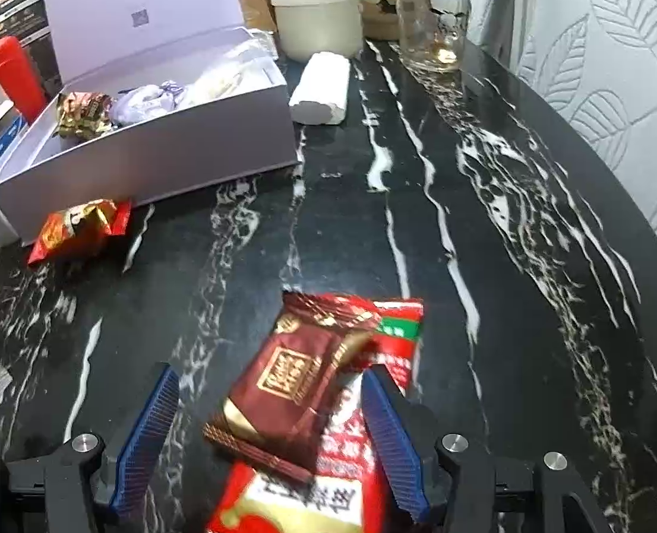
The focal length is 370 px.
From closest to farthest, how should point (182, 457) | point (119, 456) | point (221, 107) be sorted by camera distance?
point (119, 456) < point (182, 457) < point (221, 107)

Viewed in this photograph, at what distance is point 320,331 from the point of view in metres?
0.133

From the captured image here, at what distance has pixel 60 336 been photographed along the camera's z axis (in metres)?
0.157

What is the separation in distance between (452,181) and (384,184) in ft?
0.148

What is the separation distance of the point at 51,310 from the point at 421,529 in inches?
8.64

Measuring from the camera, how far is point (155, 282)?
7.09 inches

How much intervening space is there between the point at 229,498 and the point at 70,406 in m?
0.093

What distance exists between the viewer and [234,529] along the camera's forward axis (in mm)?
97

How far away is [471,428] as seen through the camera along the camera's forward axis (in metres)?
0.125

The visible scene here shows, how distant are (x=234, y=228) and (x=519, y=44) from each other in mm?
464

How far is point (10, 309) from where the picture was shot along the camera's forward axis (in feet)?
0.558

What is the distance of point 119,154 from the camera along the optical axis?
192mm

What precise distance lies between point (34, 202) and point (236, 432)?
21.2 centimetres

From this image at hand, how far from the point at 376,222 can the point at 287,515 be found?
15.0 centimetres

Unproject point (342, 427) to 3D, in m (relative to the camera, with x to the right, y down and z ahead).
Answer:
(0.006, 0.056, 0.121)

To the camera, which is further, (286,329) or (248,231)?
(248,231)

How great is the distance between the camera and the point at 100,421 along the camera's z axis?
0.420ft

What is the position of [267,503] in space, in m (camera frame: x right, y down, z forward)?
(-0.017, 0.079, 0.102)

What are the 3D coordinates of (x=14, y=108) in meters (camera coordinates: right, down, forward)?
(-0.281, -0.152, 0.220)

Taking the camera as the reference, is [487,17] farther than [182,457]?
Yes

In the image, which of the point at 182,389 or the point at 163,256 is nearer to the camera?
the point at 182,389

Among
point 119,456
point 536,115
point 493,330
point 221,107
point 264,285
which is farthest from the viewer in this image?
point 536,115

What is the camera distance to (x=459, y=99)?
0.997ft
